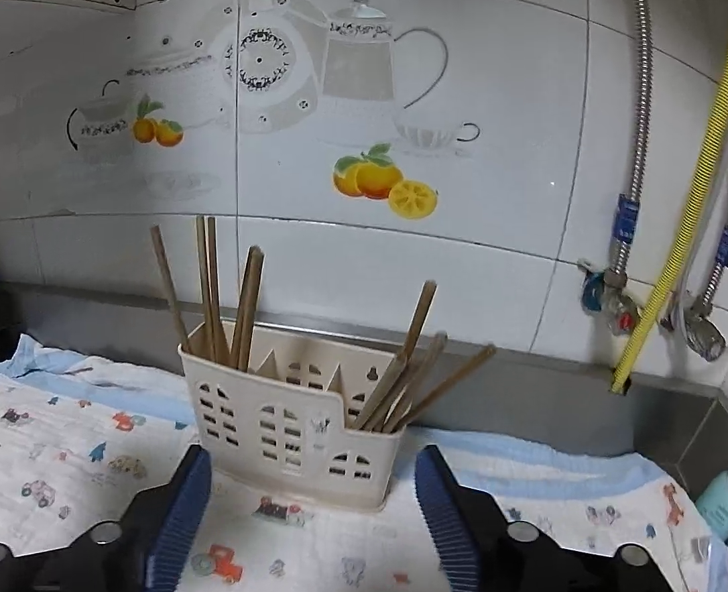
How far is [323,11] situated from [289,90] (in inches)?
3.45

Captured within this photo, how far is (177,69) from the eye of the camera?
0.351 meters

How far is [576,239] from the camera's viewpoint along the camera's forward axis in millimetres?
379

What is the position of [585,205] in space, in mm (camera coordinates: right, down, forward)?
(222, -95, 364)

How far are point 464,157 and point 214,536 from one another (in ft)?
1.357

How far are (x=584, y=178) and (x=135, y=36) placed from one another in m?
0.483

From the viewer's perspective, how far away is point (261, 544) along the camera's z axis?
0.994 ft

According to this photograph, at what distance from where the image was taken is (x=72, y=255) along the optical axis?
0.456 metres

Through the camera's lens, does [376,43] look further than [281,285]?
No

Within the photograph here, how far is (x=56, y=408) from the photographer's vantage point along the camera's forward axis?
1.328 feet

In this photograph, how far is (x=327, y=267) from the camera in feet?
1.400

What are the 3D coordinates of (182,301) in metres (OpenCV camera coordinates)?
(-0.217, 0.003, 0.463)

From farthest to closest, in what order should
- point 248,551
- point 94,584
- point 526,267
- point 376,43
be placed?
point 526,267 → point 376,43 → point 248,551 → point 94,584

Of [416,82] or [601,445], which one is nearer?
[416,82]

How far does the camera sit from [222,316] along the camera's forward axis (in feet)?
1.442

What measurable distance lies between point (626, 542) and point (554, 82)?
1.516 ft

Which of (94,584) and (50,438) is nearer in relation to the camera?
(94,584)

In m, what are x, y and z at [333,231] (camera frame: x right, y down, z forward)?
(-0.030, -0.065, 0.411)

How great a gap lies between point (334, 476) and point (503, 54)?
41.2cm

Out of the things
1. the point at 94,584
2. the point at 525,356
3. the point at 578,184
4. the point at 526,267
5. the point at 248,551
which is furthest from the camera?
the point at 525,356

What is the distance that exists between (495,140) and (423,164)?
7.3cm

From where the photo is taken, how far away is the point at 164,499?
0.266 feet

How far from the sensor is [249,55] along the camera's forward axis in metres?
0.343
